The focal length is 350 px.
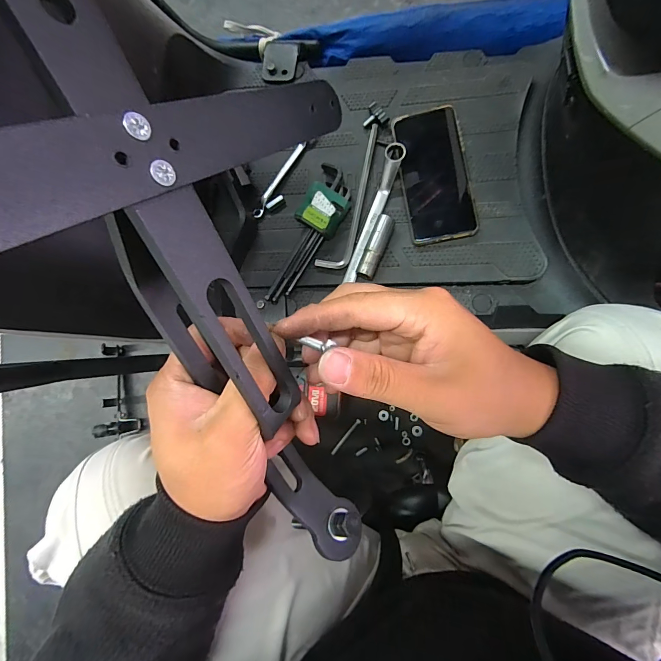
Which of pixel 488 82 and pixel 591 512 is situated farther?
pixel 488 82

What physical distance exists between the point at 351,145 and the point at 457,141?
13.4 centimetres

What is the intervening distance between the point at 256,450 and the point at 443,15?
61.3 centimetres

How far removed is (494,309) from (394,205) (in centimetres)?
17.9

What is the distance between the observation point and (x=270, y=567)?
32.6 centimetres

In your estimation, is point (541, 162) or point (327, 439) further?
point (327, 439)

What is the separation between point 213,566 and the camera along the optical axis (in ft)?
0.72

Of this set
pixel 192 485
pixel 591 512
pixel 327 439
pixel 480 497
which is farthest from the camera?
pixel 327 439

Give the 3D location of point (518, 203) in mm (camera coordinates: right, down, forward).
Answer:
(224, -152, 414)

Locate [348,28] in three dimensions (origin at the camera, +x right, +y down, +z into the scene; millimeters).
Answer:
(26, -445, 510)

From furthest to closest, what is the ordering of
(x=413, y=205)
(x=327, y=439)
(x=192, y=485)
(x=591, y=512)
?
(x=327, y=439) > (x=413, y=205) > (x=591, y=512) > (x=192, y=485)

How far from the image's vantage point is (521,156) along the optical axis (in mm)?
422

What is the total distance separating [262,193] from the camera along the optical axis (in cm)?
46.8

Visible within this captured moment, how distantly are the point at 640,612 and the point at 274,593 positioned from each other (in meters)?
0.31

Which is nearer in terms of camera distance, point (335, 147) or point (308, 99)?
point (308, 99)

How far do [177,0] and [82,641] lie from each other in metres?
1.27

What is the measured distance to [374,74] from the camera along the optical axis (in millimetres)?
475

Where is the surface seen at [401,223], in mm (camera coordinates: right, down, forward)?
(88, -134, 434)

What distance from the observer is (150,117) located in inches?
5.42

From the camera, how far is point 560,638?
11.03 inches

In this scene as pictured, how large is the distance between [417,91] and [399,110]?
0.04 m

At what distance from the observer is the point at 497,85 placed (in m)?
0.43

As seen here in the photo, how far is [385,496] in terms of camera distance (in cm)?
55.2
